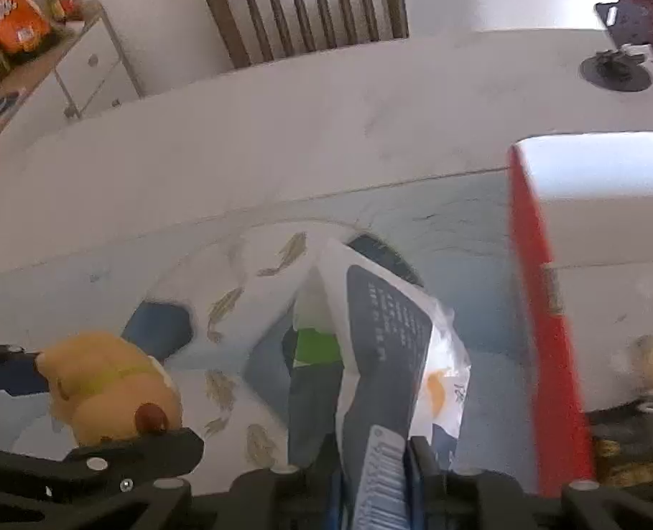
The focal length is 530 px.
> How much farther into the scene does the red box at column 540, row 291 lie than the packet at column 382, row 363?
11.8 centimeters
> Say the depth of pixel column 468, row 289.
35.8 centimeters
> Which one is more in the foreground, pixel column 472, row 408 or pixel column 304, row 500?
pixel column 304, row 500
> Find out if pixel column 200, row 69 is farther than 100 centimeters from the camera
yes
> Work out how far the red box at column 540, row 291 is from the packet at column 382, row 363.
14.8 centimeters
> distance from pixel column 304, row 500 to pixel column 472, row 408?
23.0 centimeters
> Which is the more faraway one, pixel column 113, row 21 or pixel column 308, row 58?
pixel column 113, row 21
